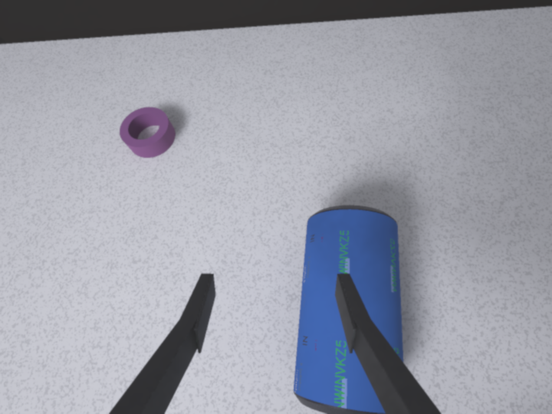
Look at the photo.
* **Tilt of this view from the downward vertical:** 24°
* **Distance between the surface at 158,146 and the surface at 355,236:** 8 inches
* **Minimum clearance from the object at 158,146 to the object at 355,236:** 7 inches
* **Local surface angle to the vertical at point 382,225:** 61°
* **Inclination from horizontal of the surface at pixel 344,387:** 12°
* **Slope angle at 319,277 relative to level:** 43°
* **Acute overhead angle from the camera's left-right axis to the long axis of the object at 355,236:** 83°
